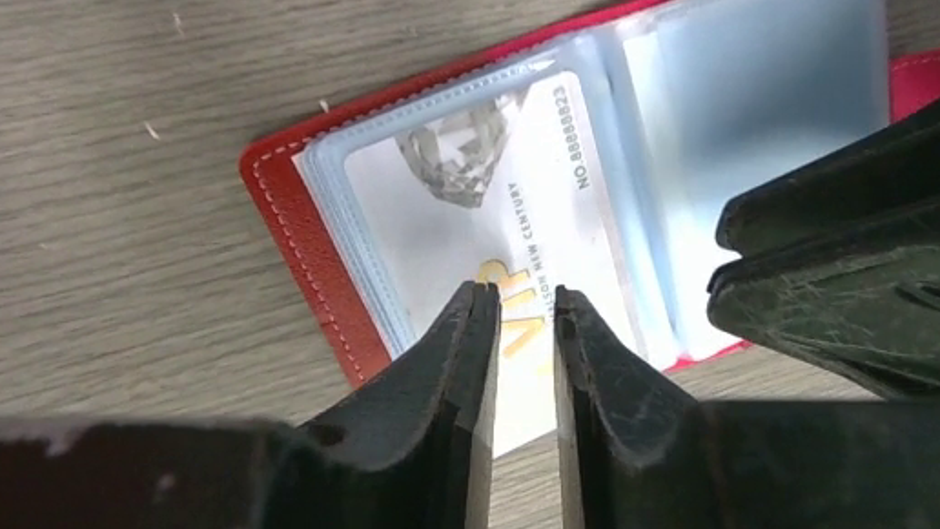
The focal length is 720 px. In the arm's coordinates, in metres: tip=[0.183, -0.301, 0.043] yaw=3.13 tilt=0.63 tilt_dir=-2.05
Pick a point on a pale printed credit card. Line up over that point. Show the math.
Pale printed credit card: at (490, 192)
Spot straight below the gripper: (497, 271)
Error right in the image ≈ -0.001 m
Error up in the image ≈ 0.020 m
Image right, in the arm's axes = (cos(yaw), sin(yaw)) = (cos(3.13), sin(3.13)) = (-1.000, 0.012)
Image up, in the arm's axes = (-sin(yaw), cos(yaw)) = (-0.012, -1.000)
Move = error right × image right + error up × image up = -0.001 × (-1.000, 0.012) + 0.020 × (-0.012, -1.000) = (0.001, -0.020) m
Goal = tip + move = (0.183, -0.301) + (0.001, -0.020) = (0.184, -0.321) m
Length of the move = √(0.001² + (-0.020)²) = 0.02002 m
Lined up before the move (within 0.02 m)? 0.02002 ≥ 0.02, so no
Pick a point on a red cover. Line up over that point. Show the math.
Red cover: at (288, 210)
Spot straight below the gripper: (497, 271)
Error right in the image ≈ -0.044 m
Error up in the image ≈ 0.017 m
Image right, in the arm's axes = (cos(yaw), sin(yaw)) = (cos(3.13), sin(3.13)) = (-1.000, 0.012)
Image up, in the arm's axes = (-sin(yaw), cos(yaw)) = (-0.012, -1.000)
Move = error right × image right + error up × image up = -0.044 × (-1.000, 0.012) + 0.017 × (-0.012, -1.000) = (0.044, -0.018) m
Goal = tip + move = (0.183, -0.301) + (0.044, -0.018) = (0.227, -0.319) m
Length of the move = √(0.044² + (-0.018)²) = 0.048 m
Lined up before the move (within 0.02 m)? 0.048 ≥ 0.02, so no
